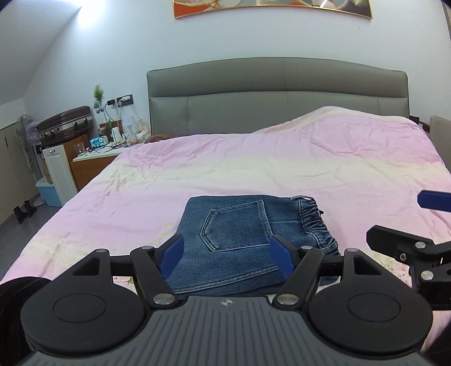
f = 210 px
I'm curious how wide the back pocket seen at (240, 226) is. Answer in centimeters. around 13.9 centimeters
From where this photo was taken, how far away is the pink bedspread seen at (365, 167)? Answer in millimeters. around 682 millimeters
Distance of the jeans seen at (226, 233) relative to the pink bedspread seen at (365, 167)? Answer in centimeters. around 62.8 centimeters
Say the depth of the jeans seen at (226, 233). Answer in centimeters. around 40.4 centimeters
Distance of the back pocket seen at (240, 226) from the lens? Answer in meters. around 0.410 meters
